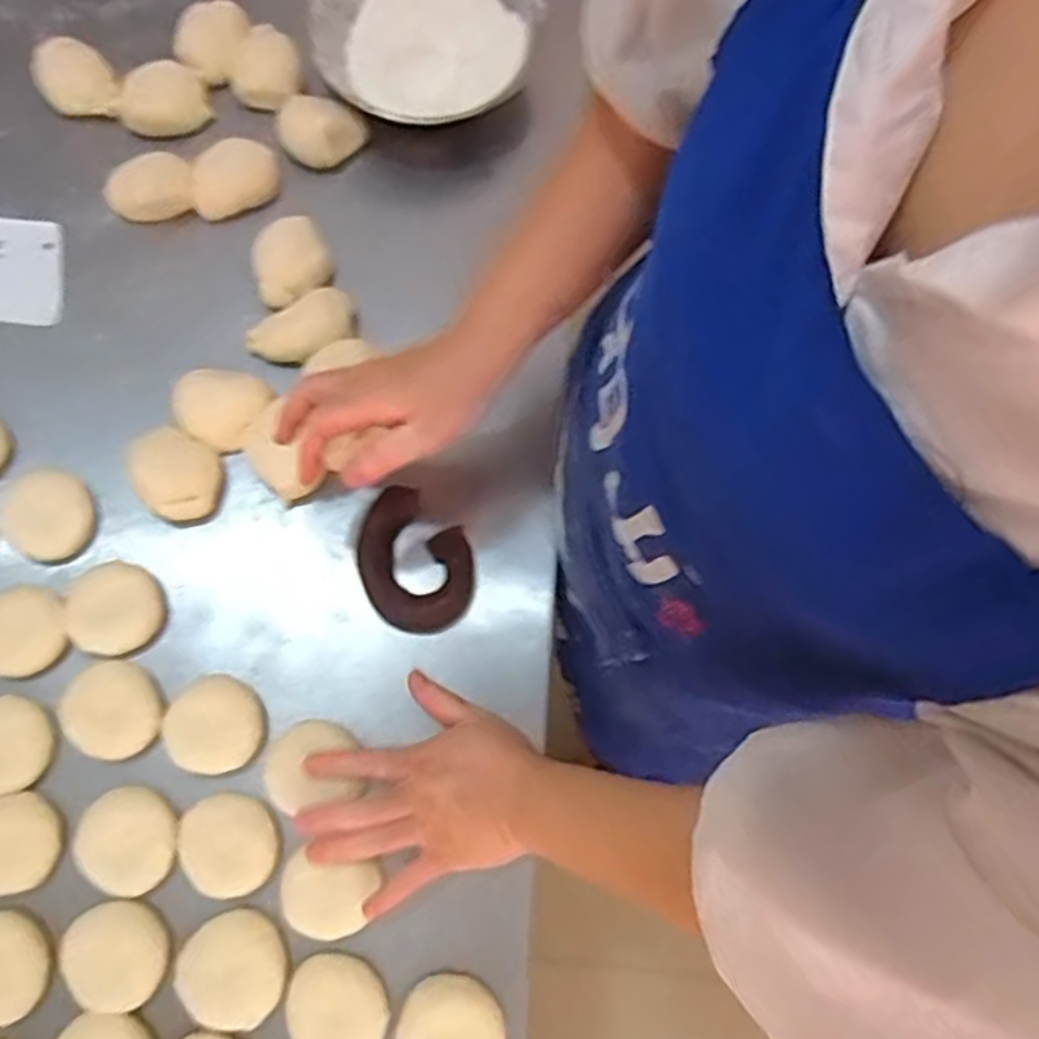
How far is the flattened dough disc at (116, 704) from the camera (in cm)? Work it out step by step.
Edge pixels: (56, 710), (163, 710)
Actual span ≈ 7.7 cm
Span in the image = 163 − 56 = 107 px
Focal length ≈ 800 px
Depth = focal length × actual span / span in the image = 800 × 7.7 / 107 = 57.6 cm
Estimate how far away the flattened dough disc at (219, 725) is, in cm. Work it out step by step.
Edge pixels: (161, 726), (266, 726)
Actual span ≈ 7.5 cm
Span in the image = 266 − 161 = 105 px
Depth = focal length × actual span / span in the image = 800 × 7.5 / 105 = 57.1 cm
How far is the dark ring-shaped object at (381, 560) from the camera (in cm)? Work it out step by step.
Edge pixels: (414, 488), (414, 635)
Actual span ≈ 11.0 cm
Span in the image = 635 − 488 = 147 px
Depth = focal length × actual span / span in the image = 800 × 11.0 / 147 = 59.9 cm
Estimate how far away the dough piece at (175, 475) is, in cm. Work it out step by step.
Edge pixels: (175, 428), (175, 524)
Actual span ≈ 7.5 cm
Span in the image = 524 − 428 = 96 px
Depth = focal length × actual span / span in the image = 800 × 7.5 / 96 = 62.5 cm
